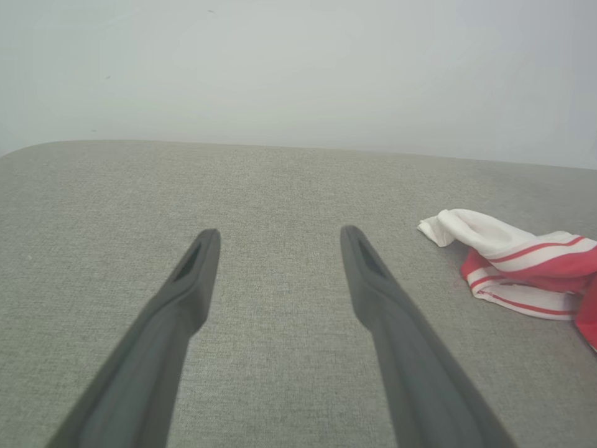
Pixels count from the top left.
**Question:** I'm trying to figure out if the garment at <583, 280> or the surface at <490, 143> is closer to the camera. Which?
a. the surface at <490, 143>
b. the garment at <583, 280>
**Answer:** b

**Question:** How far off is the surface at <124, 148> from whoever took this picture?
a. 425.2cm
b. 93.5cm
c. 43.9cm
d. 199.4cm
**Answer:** c

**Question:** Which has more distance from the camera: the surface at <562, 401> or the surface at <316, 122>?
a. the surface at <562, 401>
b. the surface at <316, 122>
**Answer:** b

